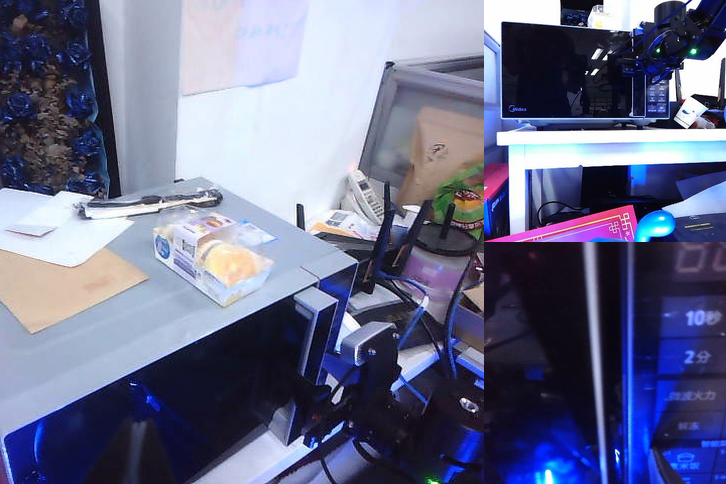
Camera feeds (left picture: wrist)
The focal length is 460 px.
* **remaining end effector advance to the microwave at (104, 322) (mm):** 289
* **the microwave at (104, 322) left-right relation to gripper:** left
